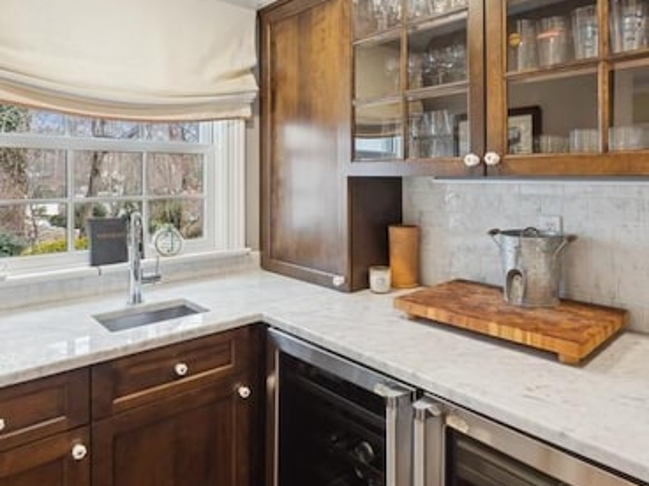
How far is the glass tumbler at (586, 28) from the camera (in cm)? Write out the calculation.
Endpoints: (583, 6), (586, 58)
Real span ≈ 14.0 cm
Span in pixels = √((586 - 583)² + (58 - 6)²) = 52 px
Focal length ≈ 490 px
Depth = focal length × real span / span in pixels = 490 × 14.0 / 52 = 131.9 cm
